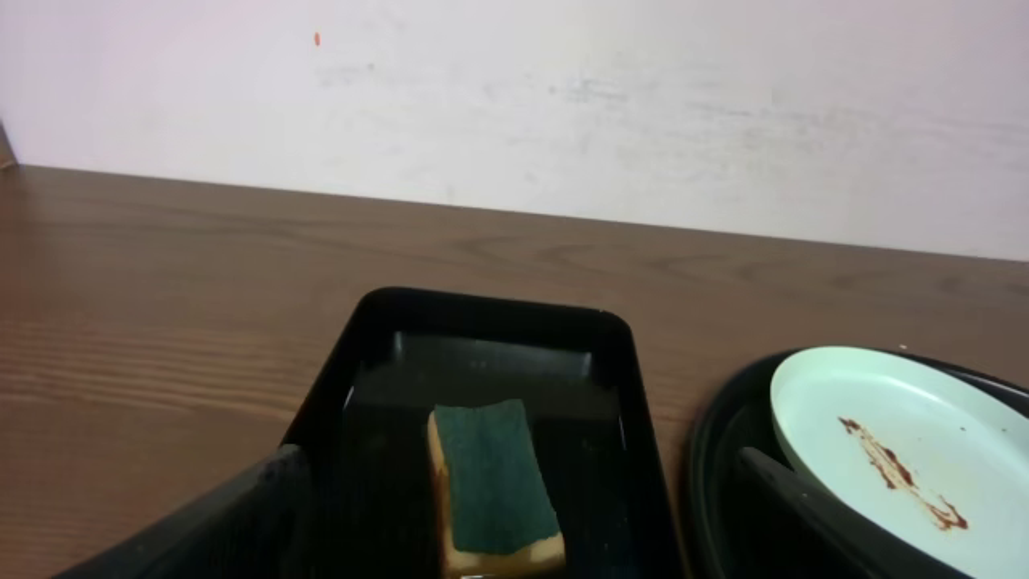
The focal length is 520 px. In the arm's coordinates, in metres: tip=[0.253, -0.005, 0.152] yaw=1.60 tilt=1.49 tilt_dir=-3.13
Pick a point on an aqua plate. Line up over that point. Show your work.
Aqua plate: at (909, 459)
Where the gripper would land: below the image
Gap right in the image ≈ 0.267 m
Gap up in the image ≈ 0.162 m
Image right, in the arm's axes = (cos(yaw), sin(yaw)) = (cos(1.60), sin(1.60)) = (-0.029, 1.000)
Image up, in the arm's axes = (-sin(yaw), cos(yaw)) = (-1.000, -0.029)
Move = gap right * image right + gap up * image up = 0.267 * (-0.029, 1.000) + 0.162 * (-1.000, -0.029) = (-0.170, 0.262) m
New position = tip + move = (0.253, -0.005) + (-0.170, 0.262) = (0.083, 0.257) m
Length of the move = sqrt((-0.170)^2 + 0.262^2) = 0.312 m
Lined up to begin with (within 0.02 m)? 0.312 >= 0.02, so no
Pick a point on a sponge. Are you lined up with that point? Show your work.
Sponge: at (494, 473)
Where the gripper would land: below the image
Gap right in the image ≈ 0.003 m
Gap up in the image ≈ 0.110 m
Image right, in the arm's axes = (cos(yaw), sin(yaw)) = (cos(1.60), sin(1.60)) = (-0.029, 1.000)
Image up, in the arm's axes = (-sin(yaw), cos(yaw)) = (-1.000, -0.029)
Move = gap right * image right + gap up * image up = 0.003 * (-0.029, 1.000) + 0.110 * (-1.000, -0.029) = (-0.110, 0.000) m
New position = tip + move = (0.253, -0.005) + (-0.110, 0.000) = (0.143, -0.005) m
Length of the move = sqrt((-0.110)^2 + 0.000^2) = 0.110 m
Lined up (within 0.02 m)? 0.110 >= 0.02, so no
